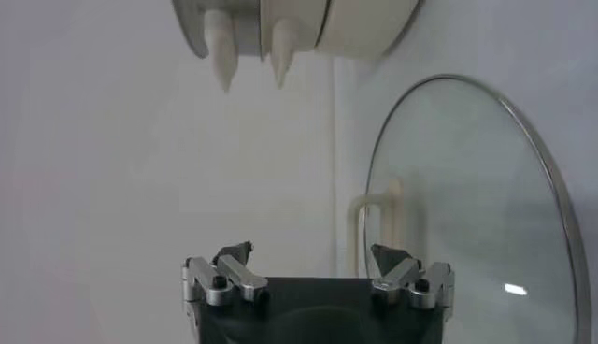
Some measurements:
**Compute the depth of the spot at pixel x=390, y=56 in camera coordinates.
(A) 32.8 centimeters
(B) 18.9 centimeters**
A

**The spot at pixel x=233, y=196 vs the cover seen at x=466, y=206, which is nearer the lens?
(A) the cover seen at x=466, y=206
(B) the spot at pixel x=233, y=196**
A

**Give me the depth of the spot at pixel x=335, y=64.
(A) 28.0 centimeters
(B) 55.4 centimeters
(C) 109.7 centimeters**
B

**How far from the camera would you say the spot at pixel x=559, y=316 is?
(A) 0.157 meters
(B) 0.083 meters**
A

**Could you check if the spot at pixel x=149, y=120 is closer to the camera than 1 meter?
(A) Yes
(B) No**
A

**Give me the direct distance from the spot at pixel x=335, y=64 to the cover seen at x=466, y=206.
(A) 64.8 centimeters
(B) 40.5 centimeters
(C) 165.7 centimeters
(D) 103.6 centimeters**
B

